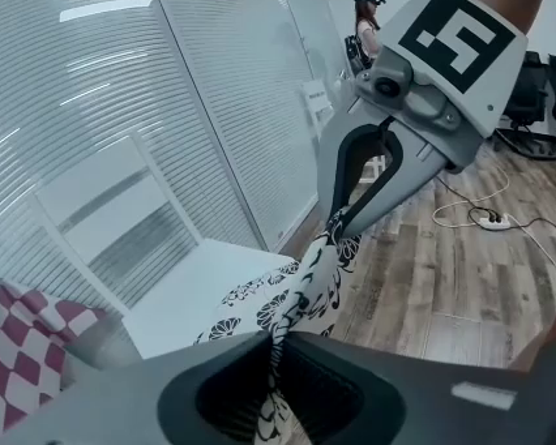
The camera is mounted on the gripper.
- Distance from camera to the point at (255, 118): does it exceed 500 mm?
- Yep.
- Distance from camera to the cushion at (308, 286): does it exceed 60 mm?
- Yep.
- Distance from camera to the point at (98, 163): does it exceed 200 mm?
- Yep.
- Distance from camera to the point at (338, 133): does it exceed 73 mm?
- Yep.
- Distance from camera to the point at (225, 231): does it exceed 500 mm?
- Yep.
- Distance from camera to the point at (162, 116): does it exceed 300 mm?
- Yep.
